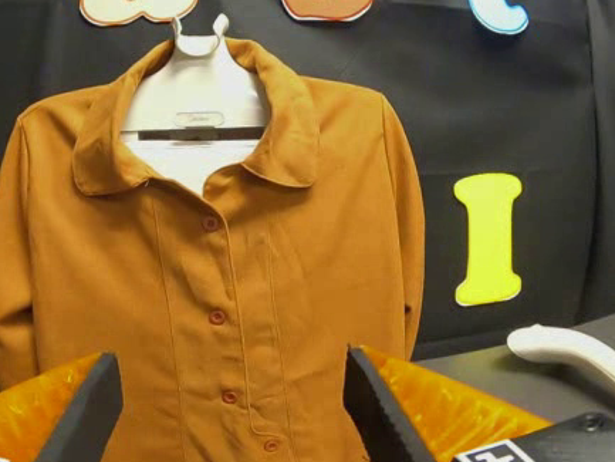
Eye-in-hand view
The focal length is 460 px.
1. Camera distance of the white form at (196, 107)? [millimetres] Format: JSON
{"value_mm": 403}
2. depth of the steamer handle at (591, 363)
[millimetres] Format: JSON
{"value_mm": 432}
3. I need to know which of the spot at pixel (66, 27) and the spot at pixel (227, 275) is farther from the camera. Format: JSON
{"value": "spot at pixel (66, 27)"}
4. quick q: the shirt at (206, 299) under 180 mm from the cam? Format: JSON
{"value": false}
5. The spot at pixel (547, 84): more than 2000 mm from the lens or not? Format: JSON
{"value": false}
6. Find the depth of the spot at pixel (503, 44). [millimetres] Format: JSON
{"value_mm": 914}
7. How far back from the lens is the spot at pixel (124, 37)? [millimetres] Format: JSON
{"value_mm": 726}
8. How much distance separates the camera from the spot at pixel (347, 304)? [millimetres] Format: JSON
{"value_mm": 427}
